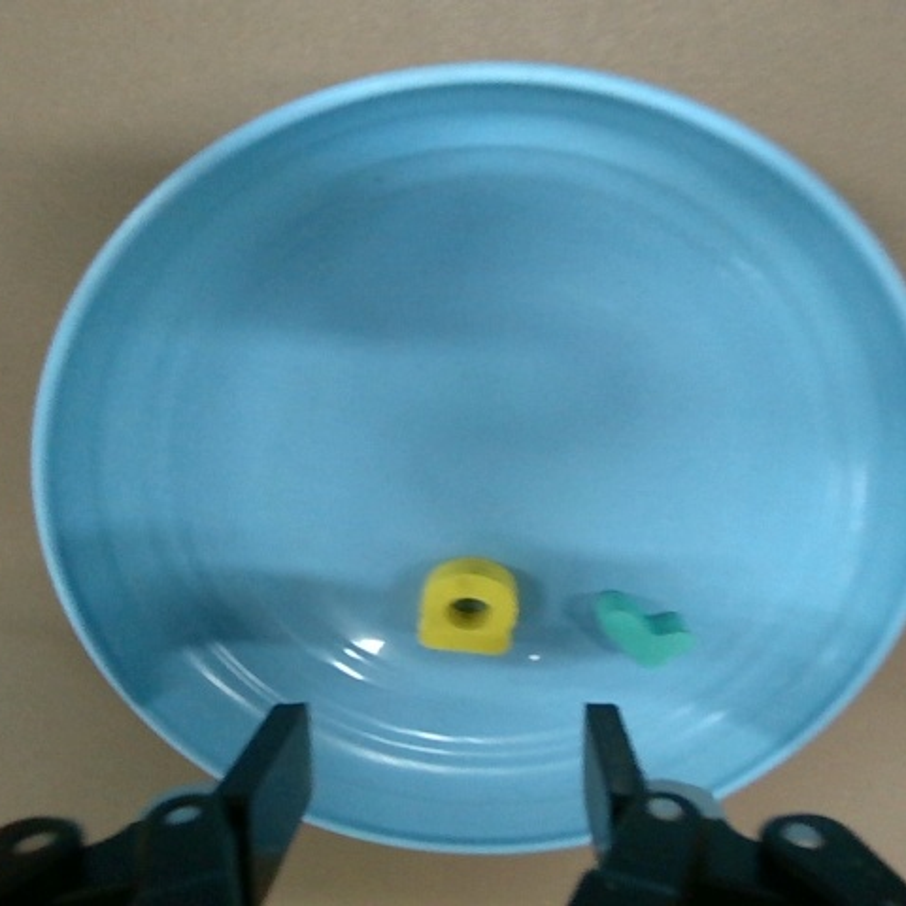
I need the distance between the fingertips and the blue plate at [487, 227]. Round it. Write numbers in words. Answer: Four inches
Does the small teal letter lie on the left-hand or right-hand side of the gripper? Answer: Right
